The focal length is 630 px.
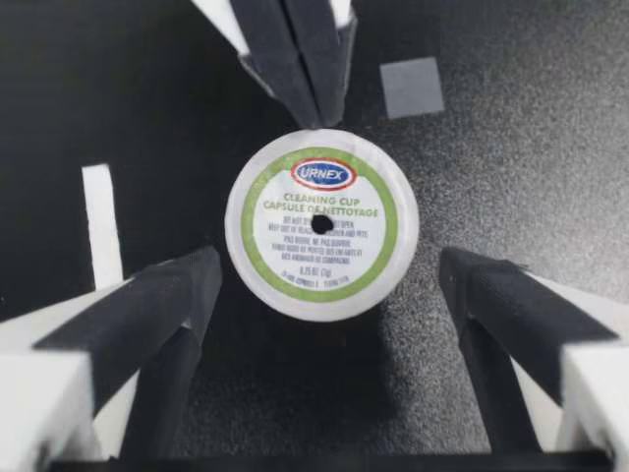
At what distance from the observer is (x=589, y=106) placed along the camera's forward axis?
0.197m

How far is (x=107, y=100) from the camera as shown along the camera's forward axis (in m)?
0.197

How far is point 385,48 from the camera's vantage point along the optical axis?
19.8cm

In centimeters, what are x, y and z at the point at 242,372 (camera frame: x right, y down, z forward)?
(-2.8, 4.2, 19.0)

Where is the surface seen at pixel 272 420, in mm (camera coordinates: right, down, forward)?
(-19, 57, 190)

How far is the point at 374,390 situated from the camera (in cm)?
19.0

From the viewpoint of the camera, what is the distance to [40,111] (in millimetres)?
196

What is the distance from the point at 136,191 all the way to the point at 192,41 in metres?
0.050

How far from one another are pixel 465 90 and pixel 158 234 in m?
0.106

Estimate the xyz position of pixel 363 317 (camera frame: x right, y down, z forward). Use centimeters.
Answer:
(0.9, 2.6, 19.2)

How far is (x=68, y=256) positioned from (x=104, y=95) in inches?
2.02

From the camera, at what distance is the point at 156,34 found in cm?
19.8

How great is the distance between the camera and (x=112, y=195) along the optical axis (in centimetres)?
19.4

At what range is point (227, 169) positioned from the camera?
0.639 feet

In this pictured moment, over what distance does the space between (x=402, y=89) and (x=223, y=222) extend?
0.070 m

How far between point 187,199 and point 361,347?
0.231ft

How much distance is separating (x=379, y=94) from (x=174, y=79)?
2.55 inches

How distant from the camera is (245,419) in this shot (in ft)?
0.623
